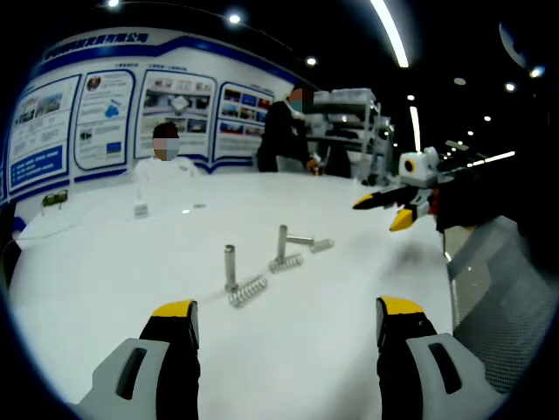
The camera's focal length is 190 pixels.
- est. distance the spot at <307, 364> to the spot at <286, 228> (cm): 17.4
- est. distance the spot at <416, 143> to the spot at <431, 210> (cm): 420.1
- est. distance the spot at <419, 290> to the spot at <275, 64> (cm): 323.9
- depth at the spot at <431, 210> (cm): 29.2
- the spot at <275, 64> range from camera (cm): 223.7
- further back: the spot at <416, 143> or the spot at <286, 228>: spot at <416, 143>
